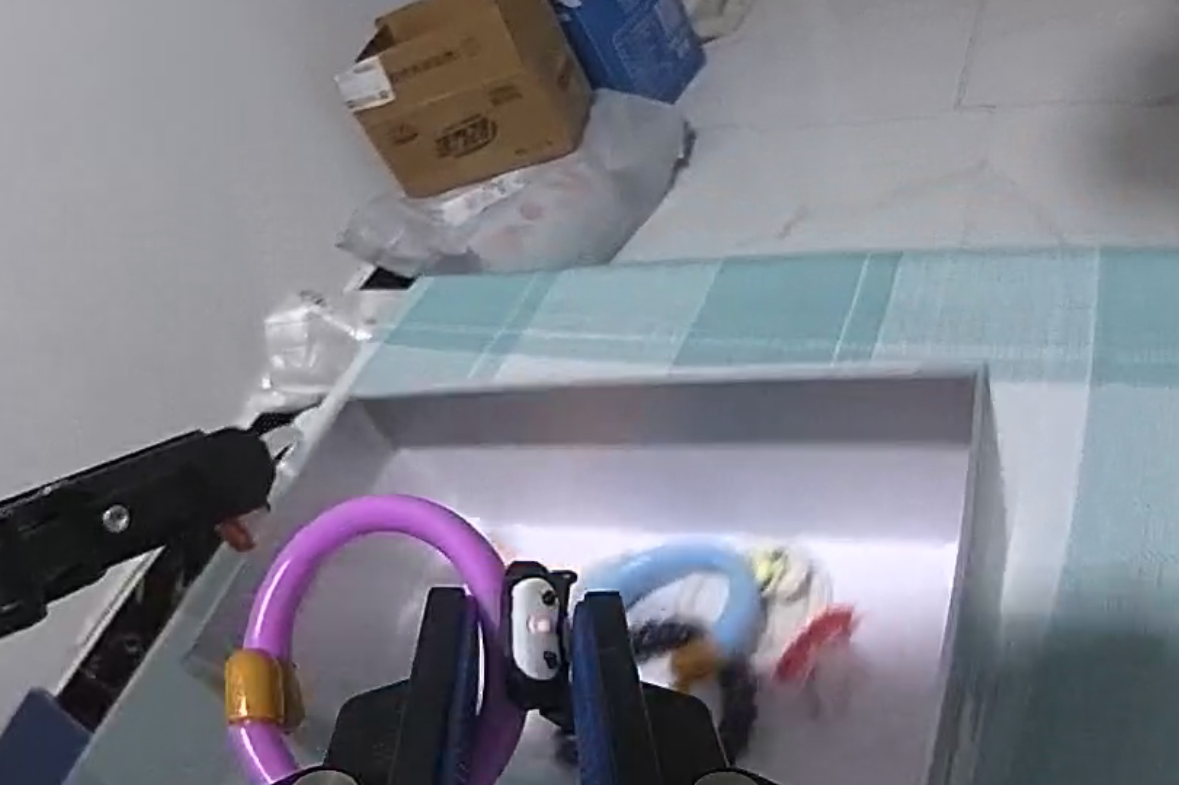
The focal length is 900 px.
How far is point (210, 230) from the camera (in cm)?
108.4
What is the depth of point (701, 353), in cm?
30.6
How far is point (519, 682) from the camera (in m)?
0.119
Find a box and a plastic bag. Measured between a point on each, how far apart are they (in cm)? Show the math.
Box: pixel (467, 83), depth ≈ 108.5 cm
Plastic bag: pixel (556, 214), depth ≈ 108.0 cm
Gap across the image ≈ 20.4 cm
Depth gap = 108.5 - 108.0 = 0.5 cm
Straight-line distance = √(gap across the image² + depth gap²) = √(20.4² + 0.5²) = 20.4 cm
